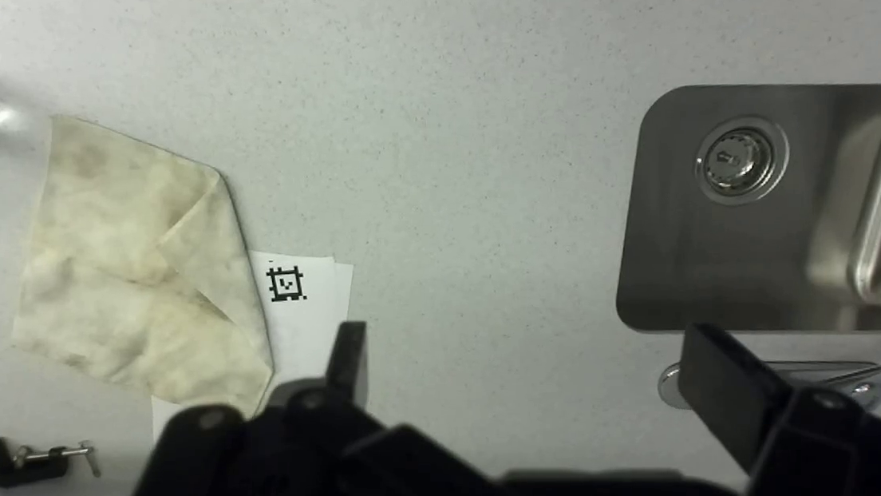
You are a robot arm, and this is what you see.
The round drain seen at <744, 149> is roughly 11.8 centimetres across.
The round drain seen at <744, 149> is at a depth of 75.5 centimetres.
